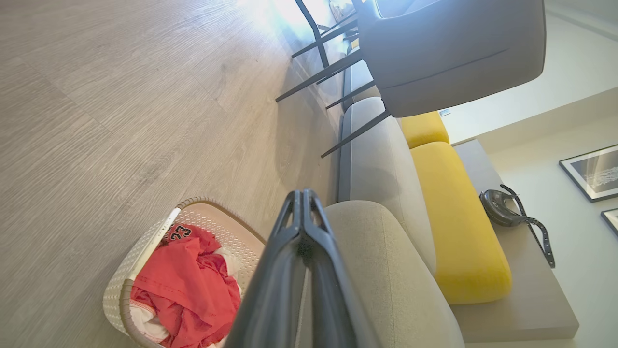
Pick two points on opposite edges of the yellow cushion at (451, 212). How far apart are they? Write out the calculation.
True span ≈ 119.2 cm
Opposite edges: (428, 143), (481, 302)
Span in the image = √((481 − 428)² + (302 − 143)²) = 168 px
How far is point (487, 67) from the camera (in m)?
0.794
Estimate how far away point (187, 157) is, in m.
0.596
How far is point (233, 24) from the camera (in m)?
0.995
